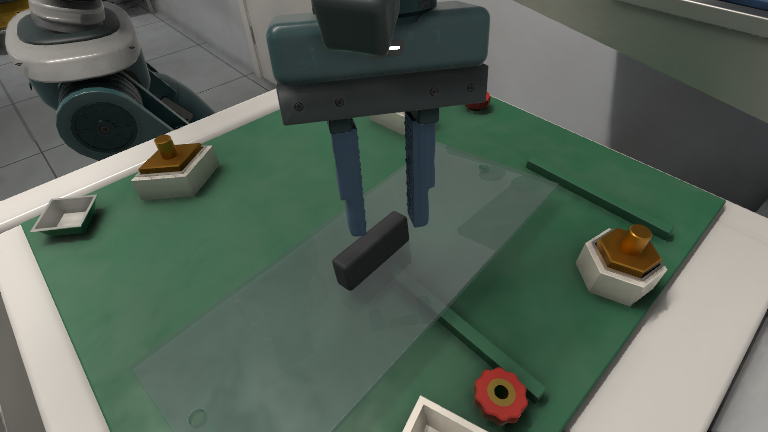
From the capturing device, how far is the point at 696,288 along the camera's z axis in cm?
33.4

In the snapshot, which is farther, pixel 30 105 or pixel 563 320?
pixel 30 105

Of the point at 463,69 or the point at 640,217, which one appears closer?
the point at 463,69

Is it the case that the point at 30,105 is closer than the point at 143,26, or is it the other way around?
the point at 30,105

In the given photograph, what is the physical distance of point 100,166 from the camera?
0.464 m

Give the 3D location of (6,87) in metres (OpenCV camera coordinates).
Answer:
(-2.147, -0.731, 2.359)

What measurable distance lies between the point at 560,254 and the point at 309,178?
248 millimetres

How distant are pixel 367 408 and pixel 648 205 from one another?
1.038ft

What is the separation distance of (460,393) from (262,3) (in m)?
2.137

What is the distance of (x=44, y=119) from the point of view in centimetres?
211.4

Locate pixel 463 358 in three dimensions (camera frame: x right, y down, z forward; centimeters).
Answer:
(5.5, 9.9, 28.7)

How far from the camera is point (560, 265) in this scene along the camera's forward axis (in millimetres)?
342

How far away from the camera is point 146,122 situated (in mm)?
660

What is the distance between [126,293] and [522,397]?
0.994 ft

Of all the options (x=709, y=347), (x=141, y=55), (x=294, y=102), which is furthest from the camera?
(x=141, y=55)

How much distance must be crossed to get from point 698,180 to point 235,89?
2.143m

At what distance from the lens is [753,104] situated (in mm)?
375

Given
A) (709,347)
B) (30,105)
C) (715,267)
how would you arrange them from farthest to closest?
(30,105), (715,267), (709,347)

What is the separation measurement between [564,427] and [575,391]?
0.025 m

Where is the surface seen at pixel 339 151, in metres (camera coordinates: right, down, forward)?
(-0.026, -0.037, 0.241)

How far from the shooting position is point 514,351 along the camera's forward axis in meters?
0.290

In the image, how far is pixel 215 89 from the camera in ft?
7.554

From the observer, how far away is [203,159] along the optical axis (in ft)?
1.356
